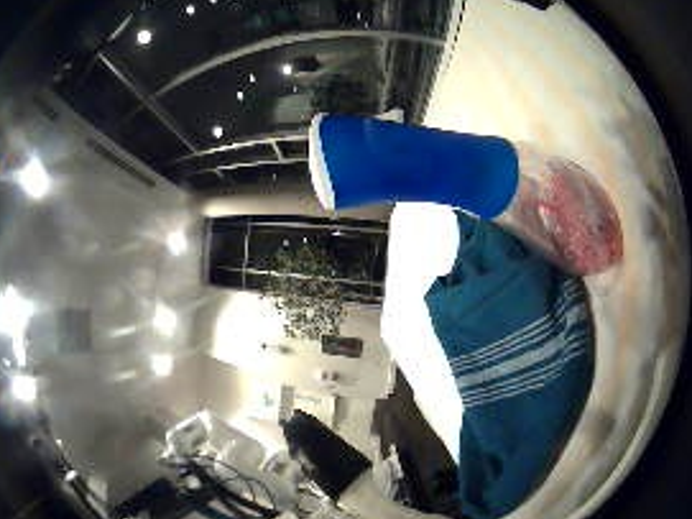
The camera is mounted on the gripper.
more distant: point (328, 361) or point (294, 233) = Point (294, 233).
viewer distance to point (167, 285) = 266 centimeters.
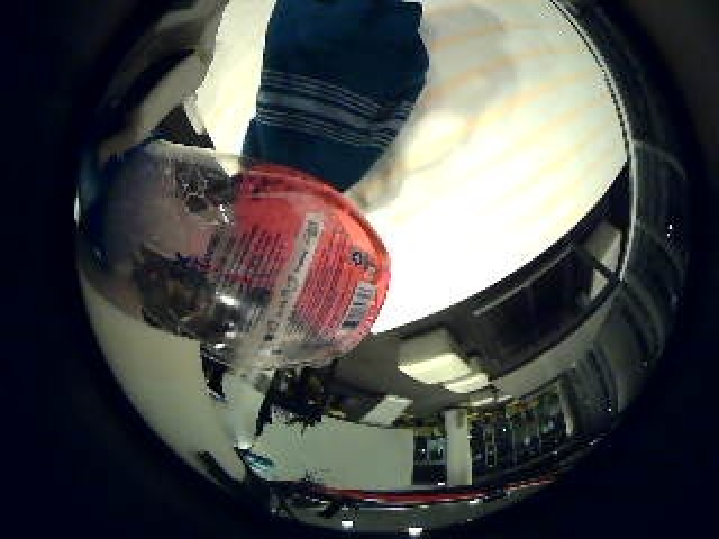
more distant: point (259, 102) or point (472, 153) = Point (472, 153).
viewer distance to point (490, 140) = 21 centimeters.
